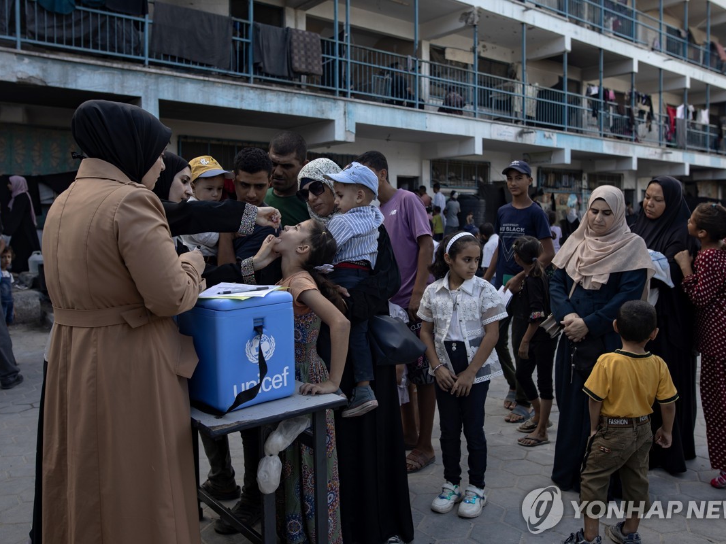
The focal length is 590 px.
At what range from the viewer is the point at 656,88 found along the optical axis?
22.6m

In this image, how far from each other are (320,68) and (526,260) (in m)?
8.06

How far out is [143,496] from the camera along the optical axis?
192 centimetres

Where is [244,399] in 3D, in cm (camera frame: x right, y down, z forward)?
(-42, 45, 206)

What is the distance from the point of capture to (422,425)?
378 cm

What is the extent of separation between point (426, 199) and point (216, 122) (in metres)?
4.89

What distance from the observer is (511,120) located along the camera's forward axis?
1649 centimetres

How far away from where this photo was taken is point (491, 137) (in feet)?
47.7

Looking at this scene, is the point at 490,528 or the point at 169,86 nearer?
the point at 490,528

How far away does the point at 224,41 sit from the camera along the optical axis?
387 inches

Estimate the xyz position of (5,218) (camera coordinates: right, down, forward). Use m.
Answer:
(-5.51, -0.82, 9.00)

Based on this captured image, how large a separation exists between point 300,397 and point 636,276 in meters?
2.02

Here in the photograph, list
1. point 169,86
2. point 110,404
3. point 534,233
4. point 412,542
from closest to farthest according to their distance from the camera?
1. point 110,404
2. point 412,542
3. point 534,233
4. point 169,86

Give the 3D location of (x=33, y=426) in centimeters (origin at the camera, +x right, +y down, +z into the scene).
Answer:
(-256, 120, 453)

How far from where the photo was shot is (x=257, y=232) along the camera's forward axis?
280 centimetres

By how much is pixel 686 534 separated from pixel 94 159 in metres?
3.21

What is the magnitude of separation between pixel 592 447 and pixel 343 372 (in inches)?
48.8

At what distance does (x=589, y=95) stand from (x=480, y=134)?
6848 millimetres

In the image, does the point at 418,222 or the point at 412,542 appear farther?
the point at 418,222

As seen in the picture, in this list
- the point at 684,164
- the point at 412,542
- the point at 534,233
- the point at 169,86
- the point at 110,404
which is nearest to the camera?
the point at 110,404

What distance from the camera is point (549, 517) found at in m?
3.13

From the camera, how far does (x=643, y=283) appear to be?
3.21 m

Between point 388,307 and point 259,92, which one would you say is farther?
point 259,92
